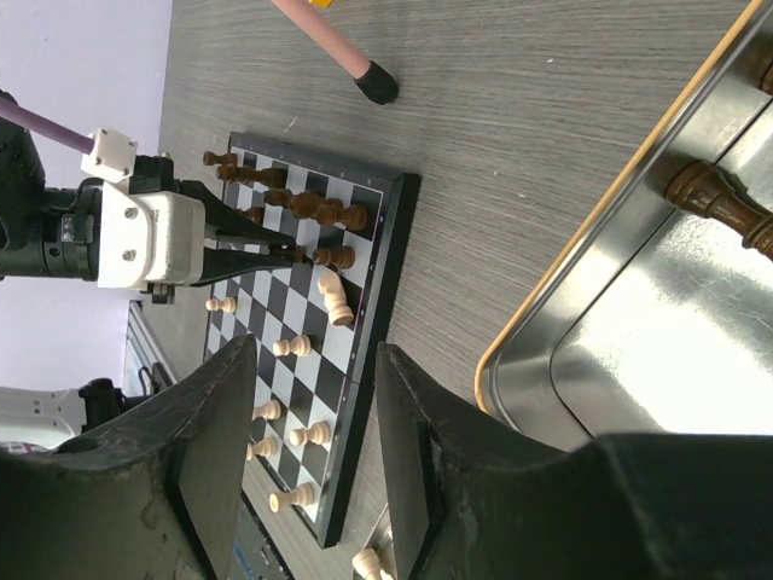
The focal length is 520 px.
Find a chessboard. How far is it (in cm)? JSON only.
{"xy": [318, 383], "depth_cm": 39.6}
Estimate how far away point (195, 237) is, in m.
0.259
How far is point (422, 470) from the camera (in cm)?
7.6
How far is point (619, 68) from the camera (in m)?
0.221
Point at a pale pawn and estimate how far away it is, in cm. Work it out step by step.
Location: (300, 496)
Endpoints: (270, 502), (313, 493)
Size in pixels = √((313 - 270)² + (502 - 493)²) = 44 px
Physical size ≈ 3.5 cm
Depth = focal length · physical size / size in pixels = 520 · 3.5 / 44 = 41.4 cm
